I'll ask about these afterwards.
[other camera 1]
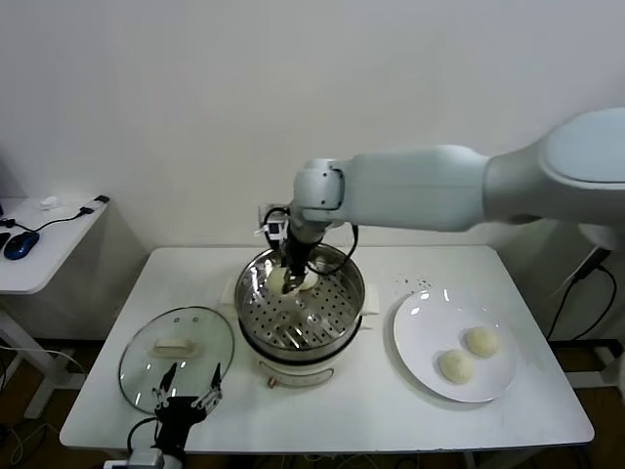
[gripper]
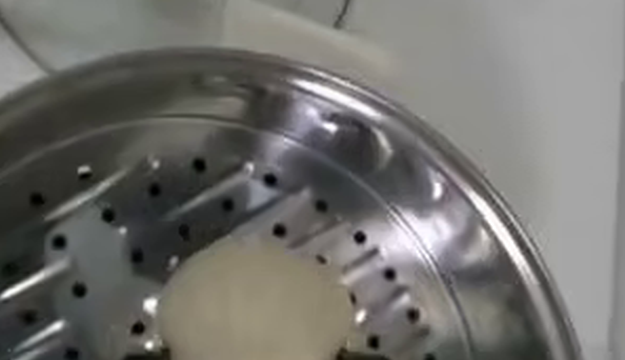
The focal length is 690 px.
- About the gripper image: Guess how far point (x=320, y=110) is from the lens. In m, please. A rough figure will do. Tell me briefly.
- Approximately 0.29 meters.
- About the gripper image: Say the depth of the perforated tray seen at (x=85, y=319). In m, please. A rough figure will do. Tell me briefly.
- It's about 0.29 meters away.
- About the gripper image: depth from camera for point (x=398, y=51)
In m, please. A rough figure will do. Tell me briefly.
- Roughly 0.53 meters from the viewpoint.
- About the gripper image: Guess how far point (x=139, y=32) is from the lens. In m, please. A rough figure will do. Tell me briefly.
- Roughly 0.47 meters.
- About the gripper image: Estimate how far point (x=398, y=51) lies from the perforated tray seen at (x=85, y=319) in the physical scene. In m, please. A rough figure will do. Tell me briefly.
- They're about 0.33 meters apart.
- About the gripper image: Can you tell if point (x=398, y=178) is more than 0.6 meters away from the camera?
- No.
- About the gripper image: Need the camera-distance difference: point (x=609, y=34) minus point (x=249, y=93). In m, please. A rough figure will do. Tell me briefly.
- 0.31 meters behind.
